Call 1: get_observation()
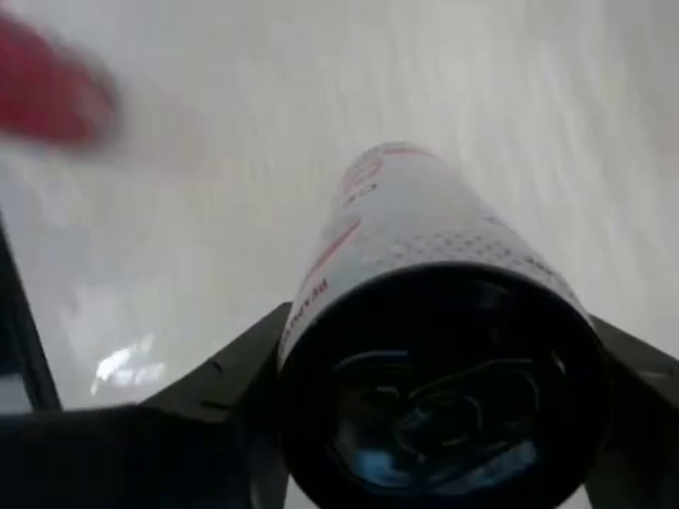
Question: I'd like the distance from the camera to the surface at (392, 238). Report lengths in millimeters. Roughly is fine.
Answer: About 77 mm

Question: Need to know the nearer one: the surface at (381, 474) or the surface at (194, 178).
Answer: The surface at (381, 474)

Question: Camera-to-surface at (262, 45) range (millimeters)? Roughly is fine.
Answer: About 287 mm

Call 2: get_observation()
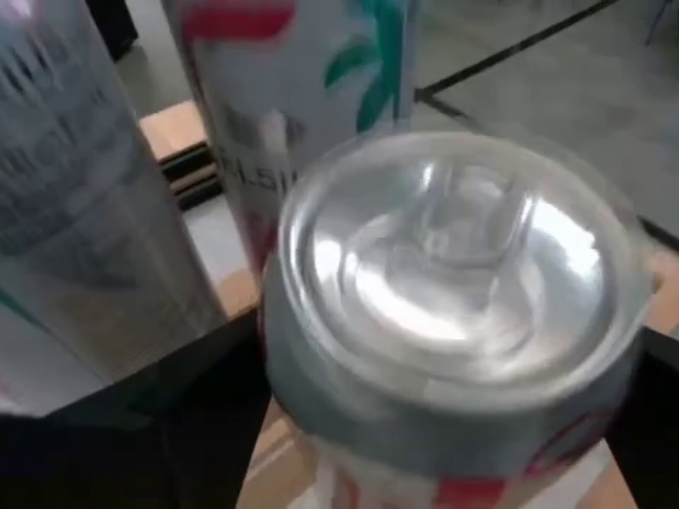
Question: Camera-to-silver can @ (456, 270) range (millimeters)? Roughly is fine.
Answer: About 65 mm

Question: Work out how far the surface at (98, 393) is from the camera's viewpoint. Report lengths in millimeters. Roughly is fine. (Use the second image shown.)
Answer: About 70 mm

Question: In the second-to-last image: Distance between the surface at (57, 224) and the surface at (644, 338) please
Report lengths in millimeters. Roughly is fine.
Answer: About 370 mm

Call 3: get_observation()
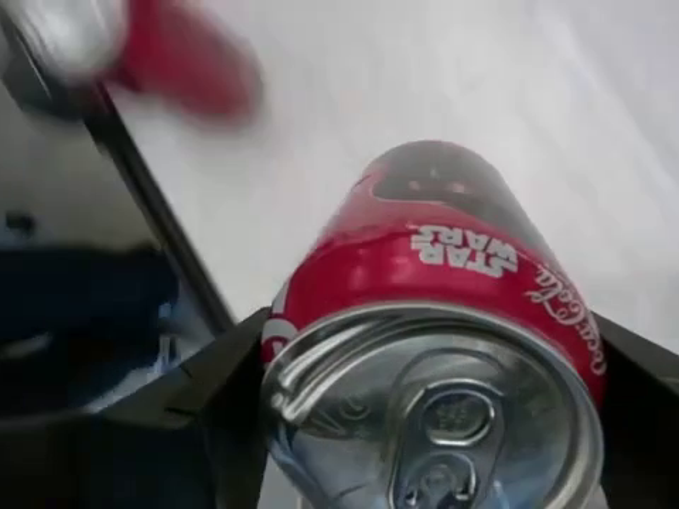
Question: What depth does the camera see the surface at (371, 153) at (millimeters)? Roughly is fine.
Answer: About 303 mm

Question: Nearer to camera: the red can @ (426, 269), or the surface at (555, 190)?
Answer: The red can @ (426, 269)

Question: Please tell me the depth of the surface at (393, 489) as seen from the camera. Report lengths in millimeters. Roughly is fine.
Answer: About 75 mm

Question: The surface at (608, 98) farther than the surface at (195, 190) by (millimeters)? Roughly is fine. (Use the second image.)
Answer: About 1342 mm

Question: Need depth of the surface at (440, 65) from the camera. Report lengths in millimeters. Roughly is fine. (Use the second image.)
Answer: About 2064 mm

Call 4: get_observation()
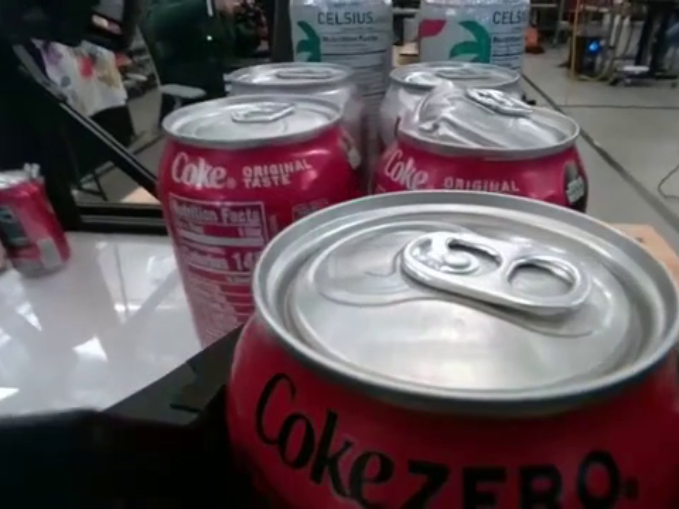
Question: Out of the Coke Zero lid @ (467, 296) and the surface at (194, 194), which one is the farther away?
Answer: The surface at (194, 194)

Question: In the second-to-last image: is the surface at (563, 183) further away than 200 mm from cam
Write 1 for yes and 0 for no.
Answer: 1

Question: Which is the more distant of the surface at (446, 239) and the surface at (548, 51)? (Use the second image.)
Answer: The surface at (548, 51)

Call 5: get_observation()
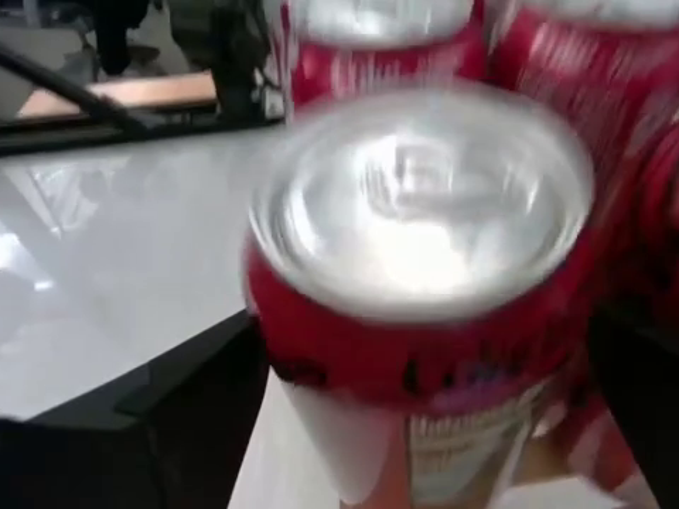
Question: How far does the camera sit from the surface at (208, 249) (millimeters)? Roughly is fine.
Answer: About 501 mm

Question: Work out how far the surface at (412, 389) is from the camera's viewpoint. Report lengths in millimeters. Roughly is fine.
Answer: About 75 mm

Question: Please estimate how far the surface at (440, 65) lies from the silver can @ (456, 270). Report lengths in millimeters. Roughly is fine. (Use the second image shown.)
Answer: About 2225 mm

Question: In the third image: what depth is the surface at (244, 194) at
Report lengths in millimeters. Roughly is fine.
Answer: About 334 mm

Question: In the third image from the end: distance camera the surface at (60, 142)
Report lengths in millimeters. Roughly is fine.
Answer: About 1372 mm

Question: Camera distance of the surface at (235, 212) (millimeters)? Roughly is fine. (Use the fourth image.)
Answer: About 142 mm

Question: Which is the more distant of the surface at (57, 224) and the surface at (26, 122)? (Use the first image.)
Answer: The surface at (57, 224)

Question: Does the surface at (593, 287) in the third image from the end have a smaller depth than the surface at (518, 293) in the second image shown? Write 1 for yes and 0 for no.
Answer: 0

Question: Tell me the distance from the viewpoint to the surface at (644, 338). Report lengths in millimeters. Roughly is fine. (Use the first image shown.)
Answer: About 235 mm

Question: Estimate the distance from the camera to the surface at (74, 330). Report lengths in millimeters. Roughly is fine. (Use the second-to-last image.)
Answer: About 576 mm

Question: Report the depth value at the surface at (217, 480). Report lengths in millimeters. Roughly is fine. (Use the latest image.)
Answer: About 86 mm

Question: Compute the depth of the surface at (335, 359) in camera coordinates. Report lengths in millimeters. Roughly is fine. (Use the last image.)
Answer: About 77 mm

